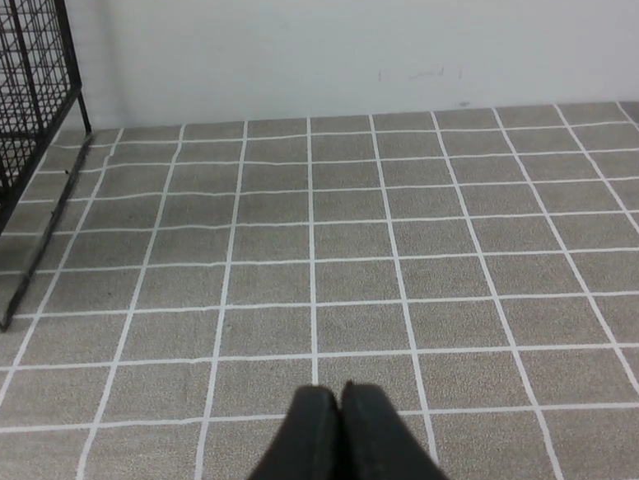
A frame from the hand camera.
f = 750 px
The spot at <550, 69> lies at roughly 22 inches from the camera.
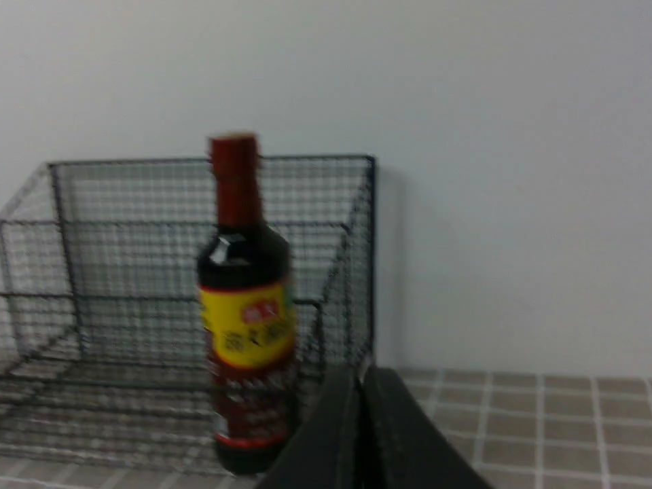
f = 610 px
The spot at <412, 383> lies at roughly 24 inches from the camera.
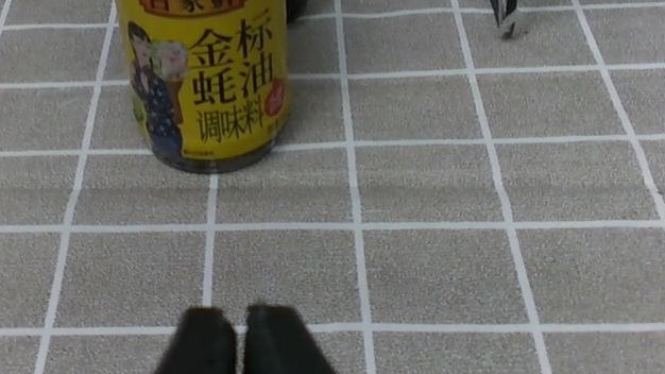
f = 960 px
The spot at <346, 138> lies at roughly 13 inches from the camera.
